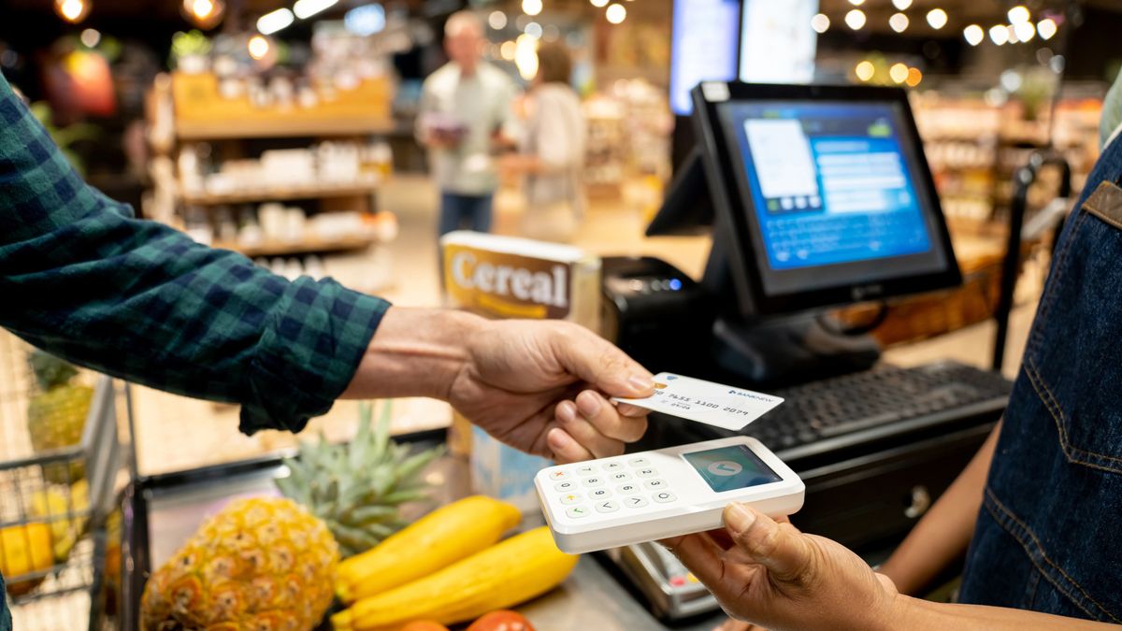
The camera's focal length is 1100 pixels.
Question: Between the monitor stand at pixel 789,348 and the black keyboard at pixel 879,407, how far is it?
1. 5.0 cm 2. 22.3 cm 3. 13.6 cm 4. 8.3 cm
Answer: 3

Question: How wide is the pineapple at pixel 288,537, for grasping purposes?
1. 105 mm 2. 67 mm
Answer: 1

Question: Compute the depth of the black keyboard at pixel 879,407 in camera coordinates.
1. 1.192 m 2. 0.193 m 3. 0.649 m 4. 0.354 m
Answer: 1

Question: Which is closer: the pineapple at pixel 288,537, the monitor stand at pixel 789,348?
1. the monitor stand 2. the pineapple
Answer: 2

